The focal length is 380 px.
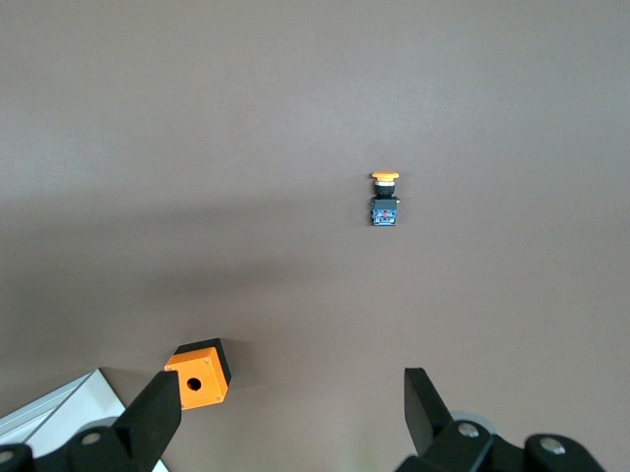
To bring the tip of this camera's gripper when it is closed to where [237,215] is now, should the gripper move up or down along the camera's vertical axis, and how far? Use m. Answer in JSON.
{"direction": "up", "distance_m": 0.093}

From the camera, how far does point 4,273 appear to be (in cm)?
59.7

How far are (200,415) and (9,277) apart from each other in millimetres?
380

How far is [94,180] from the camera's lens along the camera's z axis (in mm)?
569

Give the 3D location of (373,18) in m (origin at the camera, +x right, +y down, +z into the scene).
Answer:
(0.078, -0.305, 0.524)

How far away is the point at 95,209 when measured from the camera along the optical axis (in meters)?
0.578

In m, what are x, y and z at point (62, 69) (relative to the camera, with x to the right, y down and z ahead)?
(-0.362, -0.239, 0.536)

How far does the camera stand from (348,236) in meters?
0.590

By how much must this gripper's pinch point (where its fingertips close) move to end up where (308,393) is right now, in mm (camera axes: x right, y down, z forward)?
(-4, 206, 482)

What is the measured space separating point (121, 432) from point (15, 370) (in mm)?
704

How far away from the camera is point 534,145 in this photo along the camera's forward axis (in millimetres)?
562

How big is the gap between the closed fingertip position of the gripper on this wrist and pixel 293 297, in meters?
0.448

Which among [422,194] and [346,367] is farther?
[346,367]

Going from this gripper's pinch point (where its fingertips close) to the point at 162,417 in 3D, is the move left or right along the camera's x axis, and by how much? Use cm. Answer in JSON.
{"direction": "left", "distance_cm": 4.4}

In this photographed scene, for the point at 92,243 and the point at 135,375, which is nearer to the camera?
the point at 92,243

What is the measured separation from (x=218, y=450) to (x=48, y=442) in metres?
0.277

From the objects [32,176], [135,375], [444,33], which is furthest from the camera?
[135,375]

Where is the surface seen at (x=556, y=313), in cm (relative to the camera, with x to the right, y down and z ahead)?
(39.2, 12.4, 61.8)

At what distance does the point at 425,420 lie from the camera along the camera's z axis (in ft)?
0.386

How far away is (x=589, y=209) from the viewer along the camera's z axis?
0.583 metres

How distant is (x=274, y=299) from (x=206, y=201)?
0.612 ft

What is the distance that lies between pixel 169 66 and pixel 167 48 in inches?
0.93

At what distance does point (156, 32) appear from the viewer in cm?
52.7

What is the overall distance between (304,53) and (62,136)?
37.4cm

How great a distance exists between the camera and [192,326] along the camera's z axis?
618 millimetres

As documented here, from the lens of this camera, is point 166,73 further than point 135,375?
No

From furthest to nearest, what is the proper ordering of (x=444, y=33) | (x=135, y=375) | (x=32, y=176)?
(x=135, y=375) > (x=32, y=176) > (x=444, y=33)
